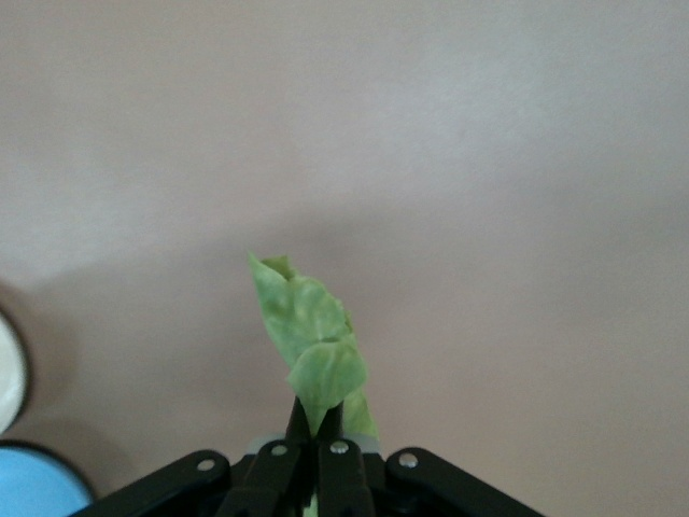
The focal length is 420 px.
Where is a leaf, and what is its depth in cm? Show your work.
Position in the image: (307, 323)
Opposite edges: (283, 358), (353, 335)
Size in the image = √((353 - 283)² + (358 - 335)²) = 74 px
Physical size ≈ 2.6 cm
Depth = focal length · physical size / size in the image = 420 · 2.6 / 74 = 14.8 cm
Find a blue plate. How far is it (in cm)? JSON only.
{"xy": [33, 487], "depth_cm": 48.4}
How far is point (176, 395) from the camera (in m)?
0.465
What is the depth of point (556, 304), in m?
0.417
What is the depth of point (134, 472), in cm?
48.7
